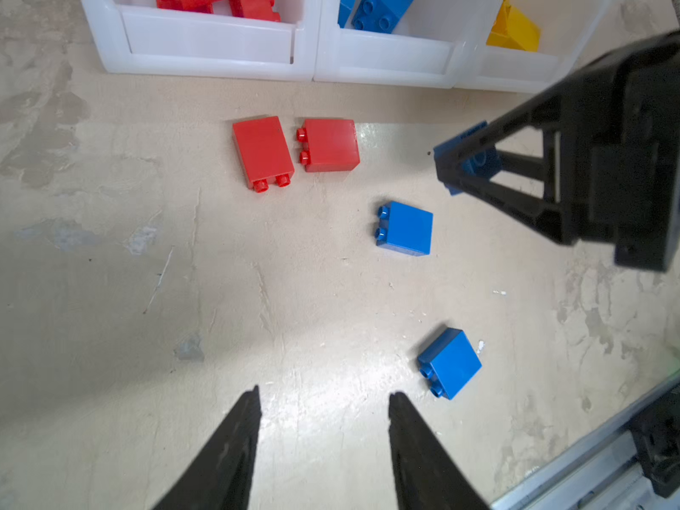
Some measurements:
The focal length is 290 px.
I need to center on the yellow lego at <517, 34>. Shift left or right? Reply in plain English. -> The yellow lego at <517, 34> is positioned to the gripper's right.
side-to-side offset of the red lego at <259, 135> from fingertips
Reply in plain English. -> The horizontal offset in the image from the tool tip to the red lego at <259, 135> is 4.2 centimeters left.
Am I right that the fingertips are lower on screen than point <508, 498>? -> No.
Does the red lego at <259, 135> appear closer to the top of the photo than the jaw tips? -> Yes.
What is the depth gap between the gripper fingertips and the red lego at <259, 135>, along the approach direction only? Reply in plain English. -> Ignoring sideways offset, the red lego at <259, 135> is ahead of the fingertips along the gripper's pointing direction by 14.1 centimeters.
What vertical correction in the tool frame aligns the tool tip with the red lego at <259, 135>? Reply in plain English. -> Looking through the wrist camera, the vertical separation between the gripper's forward line and the red lego at <259, 135> is 6.4 centimeters up.
